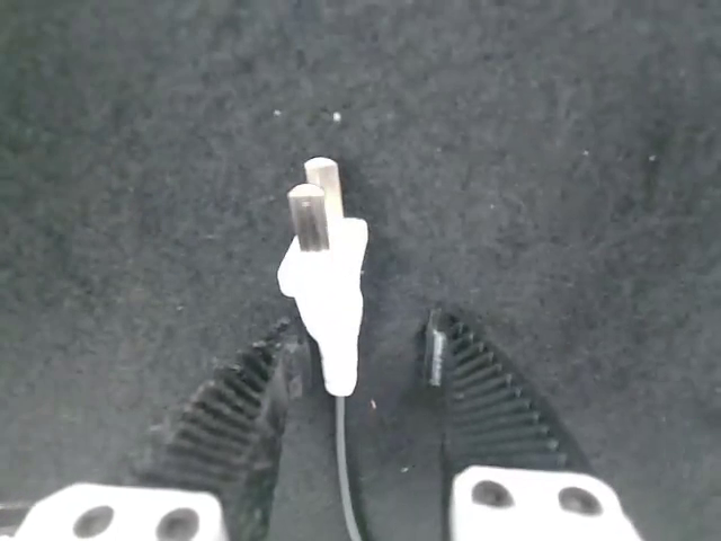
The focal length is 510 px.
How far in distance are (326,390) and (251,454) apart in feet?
0.137

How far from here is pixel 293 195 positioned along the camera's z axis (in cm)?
9.5

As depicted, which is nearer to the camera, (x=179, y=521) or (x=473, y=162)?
(x=179, y=521)

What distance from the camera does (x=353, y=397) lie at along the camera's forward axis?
0.418ft

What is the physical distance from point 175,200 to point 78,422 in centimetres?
6.3

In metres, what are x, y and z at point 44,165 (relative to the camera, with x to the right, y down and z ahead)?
(-0.062, -0.020, 0.103)

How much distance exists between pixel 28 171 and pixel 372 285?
0.075m

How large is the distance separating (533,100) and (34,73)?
0.097m

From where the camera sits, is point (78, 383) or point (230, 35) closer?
point (230, 35)

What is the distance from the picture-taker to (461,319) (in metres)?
0.121

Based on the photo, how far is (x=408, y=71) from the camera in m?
0.100

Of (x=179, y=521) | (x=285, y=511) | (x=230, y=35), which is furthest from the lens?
(x=285, y=511)

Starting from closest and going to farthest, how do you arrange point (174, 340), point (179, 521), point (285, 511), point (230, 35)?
point (179, 521) → point (230, 35) → point (174, 340) → point (285, 511)

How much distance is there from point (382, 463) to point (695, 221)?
95mm

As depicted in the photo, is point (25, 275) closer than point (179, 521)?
No

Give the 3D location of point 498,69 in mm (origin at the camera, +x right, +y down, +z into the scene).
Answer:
(28, -38, 101)

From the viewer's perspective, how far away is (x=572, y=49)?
0.100 meters

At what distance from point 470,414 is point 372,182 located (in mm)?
50

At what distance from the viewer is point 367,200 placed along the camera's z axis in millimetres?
109

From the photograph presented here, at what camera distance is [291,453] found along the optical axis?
0.433ft

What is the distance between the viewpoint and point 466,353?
107 millimetres

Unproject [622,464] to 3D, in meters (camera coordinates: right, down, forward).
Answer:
(0.073, 0.055, 0.140)

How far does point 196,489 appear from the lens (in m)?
0.078
